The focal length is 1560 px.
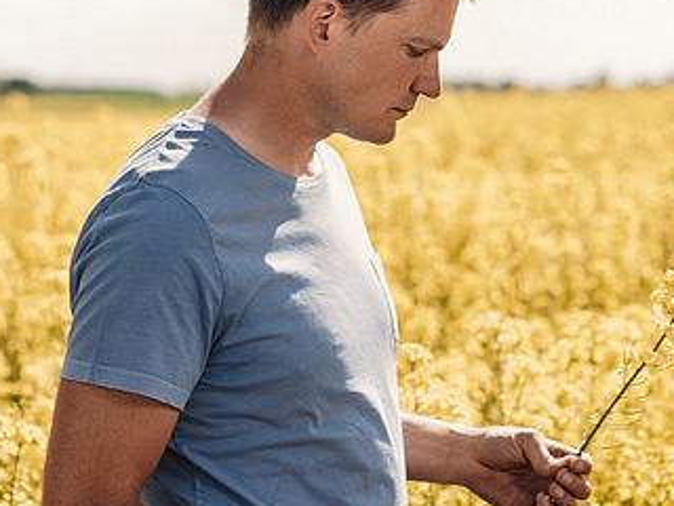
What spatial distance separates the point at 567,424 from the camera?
471 centimetres

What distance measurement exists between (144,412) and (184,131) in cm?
47

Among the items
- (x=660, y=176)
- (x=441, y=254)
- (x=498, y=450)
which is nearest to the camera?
(x=498, y=450)

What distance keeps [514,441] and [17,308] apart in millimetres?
4593

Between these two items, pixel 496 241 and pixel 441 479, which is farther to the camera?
pixel 496 241

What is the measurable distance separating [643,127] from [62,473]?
1741 centimetres

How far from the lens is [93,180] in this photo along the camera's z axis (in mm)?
12412

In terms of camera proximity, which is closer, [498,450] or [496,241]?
[498,450]

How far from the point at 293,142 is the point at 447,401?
2.07 m

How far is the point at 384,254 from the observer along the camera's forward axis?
28.9 feet

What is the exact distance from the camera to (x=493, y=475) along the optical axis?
2.84 meters

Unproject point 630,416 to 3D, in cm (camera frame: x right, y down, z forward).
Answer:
(56, 31, 303)

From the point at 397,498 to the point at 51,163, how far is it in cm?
1042

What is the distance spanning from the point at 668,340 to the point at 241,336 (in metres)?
1.16

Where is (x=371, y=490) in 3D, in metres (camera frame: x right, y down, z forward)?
(0.05, 0.37, 2.47)

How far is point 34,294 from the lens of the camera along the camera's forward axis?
24.1ft

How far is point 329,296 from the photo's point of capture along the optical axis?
242 centimetres

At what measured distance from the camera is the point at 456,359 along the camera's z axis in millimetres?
5393

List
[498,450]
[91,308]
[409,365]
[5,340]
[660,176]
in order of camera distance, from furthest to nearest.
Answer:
[660,176] > [5,340] > [409,365] > [498,450] > [91,308]

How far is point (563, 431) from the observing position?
15.4ft

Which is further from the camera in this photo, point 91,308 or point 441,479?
point 441,479

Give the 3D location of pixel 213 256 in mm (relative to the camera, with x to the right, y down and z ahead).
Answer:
(-176, 4, 2228)

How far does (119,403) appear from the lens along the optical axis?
2128 millimetres
